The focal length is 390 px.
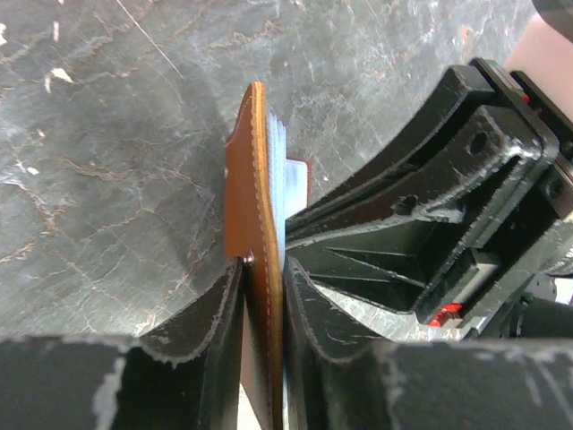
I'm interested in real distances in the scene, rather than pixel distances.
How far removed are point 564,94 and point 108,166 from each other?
0.180 metres

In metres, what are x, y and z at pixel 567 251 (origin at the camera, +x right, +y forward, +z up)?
(0.107, 0.153, -0.014)

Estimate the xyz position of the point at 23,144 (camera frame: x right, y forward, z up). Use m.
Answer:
(-0.107, 0.151, 0.029)

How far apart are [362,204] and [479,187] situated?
45mm

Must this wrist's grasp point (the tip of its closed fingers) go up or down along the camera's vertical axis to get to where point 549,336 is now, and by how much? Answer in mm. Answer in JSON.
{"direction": "down", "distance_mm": 106}

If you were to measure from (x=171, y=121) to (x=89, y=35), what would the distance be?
5.0 centimetres

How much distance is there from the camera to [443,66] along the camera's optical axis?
33.1 centimetres

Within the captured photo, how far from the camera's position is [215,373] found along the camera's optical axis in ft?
0.233

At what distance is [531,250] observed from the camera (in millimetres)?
136

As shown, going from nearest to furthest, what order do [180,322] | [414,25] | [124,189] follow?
[180,322] → [124,189] → [414,25]

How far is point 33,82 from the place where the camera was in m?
0.152

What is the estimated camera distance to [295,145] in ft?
0.782

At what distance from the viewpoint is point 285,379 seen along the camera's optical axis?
112mm

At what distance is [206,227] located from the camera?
8.08 inches

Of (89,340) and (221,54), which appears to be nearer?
(89,340)

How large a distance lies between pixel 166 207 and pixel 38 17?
95 millimetres

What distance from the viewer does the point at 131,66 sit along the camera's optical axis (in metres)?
0.175

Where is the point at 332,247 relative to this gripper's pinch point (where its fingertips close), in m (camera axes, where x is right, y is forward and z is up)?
(0.030, 0.028, 0.004)

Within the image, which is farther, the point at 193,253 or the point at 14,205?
the point at 193,253

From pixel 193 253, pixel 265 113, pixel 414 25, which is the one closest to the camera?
pixel 265 113

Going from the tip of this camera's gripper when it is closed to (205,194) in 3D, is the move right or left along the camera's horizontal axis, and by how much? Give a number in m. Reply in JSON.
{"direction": "left", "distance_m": 0.034}

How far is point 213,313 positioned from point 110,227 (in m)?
0.108

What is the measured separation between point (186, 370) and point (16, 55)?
0.161 metres

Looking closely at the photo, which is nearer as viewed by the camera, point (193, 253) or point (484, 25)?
point (193, 253)

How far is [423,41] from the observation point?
310 mm

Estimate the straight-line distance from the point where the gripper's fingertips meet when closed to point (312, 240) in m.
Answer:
0.032

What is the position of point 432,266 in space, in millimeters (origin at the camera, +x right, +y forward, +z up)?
(62, 168, -22)
